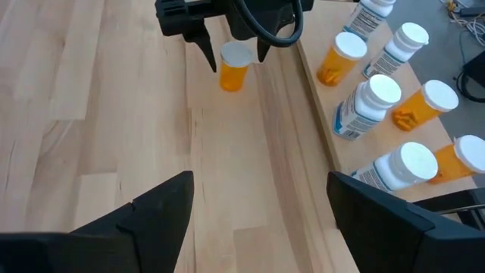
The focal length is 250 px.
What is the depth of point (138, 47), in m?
0.402
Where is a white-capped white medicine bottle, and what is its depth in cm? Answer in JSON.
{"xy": [405, 167], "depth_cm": 23.3}
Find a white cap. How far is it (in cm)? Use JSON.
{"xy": [440, 95], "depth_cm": 30.7}
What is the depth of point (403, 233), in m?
0.064
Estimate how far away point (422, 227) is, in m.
0.060
